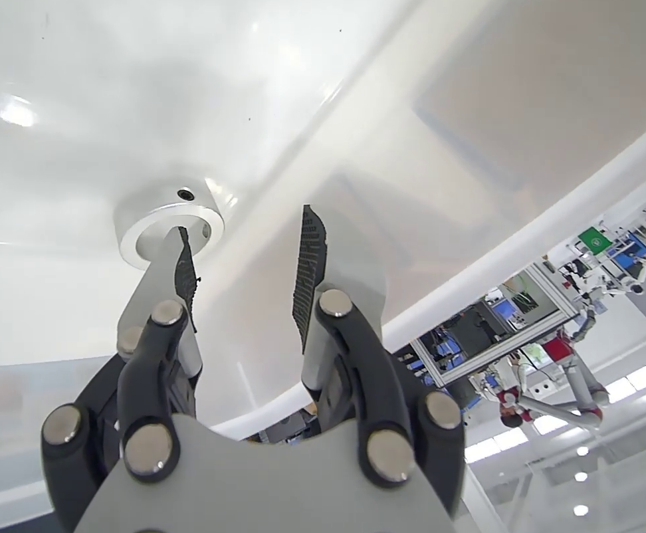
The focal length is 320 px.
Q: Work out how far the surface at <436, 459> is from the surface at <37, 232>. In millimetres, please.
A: 162 mm
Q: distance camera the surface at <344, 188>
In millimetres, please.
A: 193 mm
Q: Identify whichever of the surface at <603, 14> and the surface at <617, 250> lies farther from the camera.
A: the surface at <617, 250>
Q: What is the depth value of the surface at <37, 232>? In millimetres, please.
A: 119 mm
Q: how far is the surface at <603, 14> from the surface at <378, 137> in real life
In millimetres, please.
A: 106 mm
